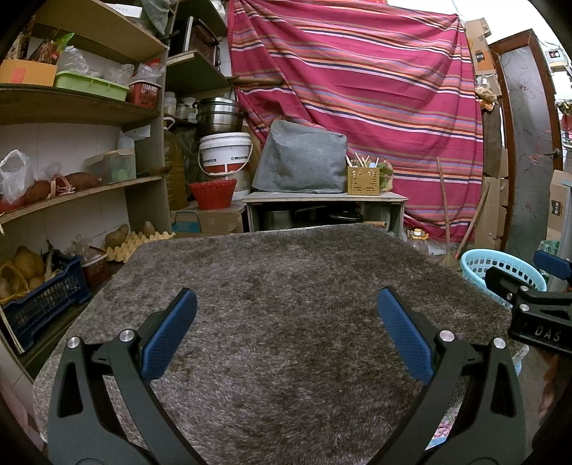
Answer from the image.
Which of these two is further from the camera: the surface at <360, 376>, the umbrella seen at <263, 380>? no umbrella in view
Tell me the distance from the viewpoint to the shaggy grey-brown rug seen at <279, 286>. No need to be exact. 37 cm
